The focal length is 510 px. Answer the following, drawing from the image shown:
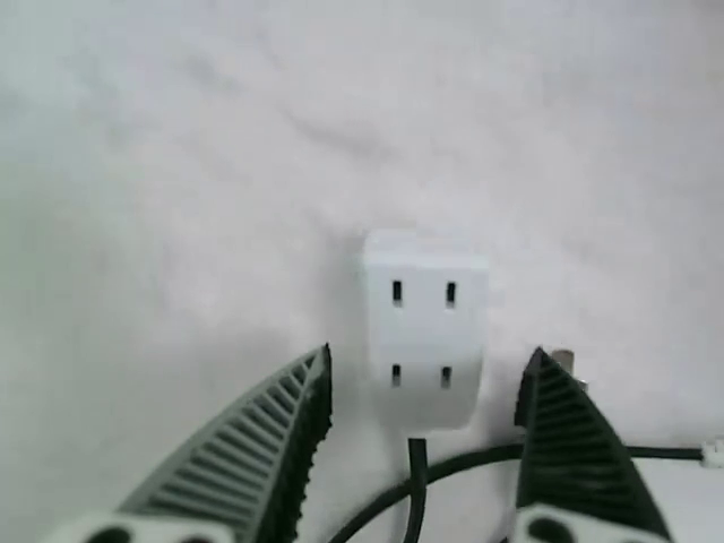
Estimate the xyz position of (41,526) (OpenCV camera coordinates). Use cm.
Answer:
(-10.5, 8.8, 17.4)

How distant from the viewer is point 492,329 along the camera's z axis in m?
0.141

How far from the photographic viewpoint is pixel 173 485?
0.287 ft

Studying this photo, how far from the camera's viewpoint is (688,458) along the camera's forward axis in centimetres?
15.5

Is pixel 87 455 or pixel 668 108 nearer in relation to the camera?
pixel 668 108

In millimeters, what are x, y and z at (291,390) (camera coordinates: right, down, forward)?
(-13, 28, 114)

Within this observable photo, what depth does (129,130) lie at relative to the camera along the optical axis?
0.121m

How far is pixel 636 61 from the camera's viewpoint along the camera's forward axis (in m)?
0.113

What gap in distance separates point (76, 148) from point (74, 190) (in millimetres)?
10

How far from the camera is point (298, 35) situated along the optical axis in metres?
0.113

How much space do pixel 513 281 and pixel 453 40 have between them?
0.200 ft

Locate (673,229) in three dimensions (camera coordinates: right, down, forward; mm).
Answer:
(81, -9, 129)

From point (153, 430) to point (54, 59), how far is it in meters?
0.104

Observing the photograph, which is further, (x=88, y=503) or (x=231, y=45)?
(x=88, y=503)

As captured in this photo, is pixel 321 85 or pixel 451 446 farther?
pixel 451 446

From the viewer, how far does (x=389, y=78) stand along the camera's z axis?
11.5 cm

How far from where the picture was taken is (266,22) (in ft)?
0.368

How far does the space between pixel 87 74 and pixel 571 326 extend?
5.34 inches

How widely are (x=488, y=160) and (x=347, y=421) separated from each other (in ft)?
0.278

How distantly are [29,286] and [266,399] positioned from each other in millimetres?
77

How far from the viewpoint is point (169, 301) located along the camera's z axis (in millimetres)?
139
